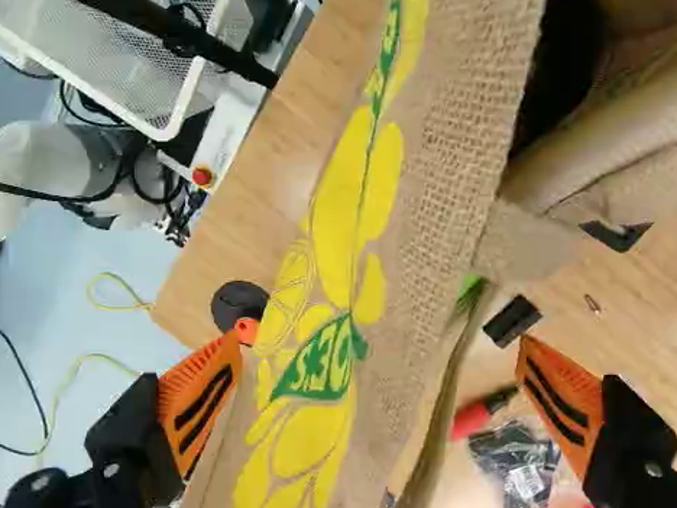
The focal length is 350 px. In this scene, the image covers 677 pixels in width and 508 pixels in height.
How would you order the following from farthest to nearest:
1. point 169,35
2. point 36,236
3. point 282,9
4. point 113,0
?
point 36,236, point 282,9, point 169,35, point 113,0

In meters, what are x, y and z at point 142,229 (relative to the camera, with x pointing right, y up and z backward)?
(-0.672, 0.082, -1.285)

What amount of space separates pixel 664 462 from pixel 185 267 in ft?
1.605

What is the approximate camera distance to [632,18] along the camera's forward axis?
9.01 inches

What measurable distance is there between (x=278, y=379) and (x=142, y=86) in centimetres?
39.8

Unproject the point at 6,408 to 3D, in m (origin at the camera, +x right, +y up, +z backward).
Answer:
(-1.552, -0.729, -1.742)

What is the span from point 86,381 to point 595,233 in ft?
6.210

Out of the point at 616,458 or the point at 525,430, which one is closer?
the point at 616,458

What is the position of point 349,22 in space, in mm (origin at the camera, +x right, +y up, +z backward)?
(11, 227, -350)

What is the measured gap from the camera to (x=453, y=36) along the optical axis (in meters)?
0.078

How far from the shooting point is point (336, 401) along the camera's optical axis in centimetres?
20.2

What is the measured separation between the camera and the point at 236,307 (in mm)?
466

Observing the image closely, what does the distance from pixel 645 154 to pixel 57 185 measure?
667mm

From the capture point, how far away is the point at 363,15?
34.5 cm

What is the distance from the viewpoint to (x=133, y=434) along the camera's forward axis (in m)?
0.087

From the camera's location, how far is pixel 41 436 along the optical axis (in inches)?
68.23

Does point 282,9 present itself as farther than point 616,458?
Yes

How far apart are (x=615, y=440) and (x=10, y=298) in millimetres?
2025

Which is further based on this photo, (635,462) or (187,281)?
(187,281)

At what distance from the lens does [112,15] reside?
0.828 ft

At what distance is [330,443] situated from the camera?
0.605 feet

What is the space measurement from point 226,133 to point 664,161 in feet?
2.051

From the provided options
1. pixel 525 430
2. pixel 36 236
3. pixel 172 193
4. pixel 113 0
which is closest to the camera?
pixel 113 0
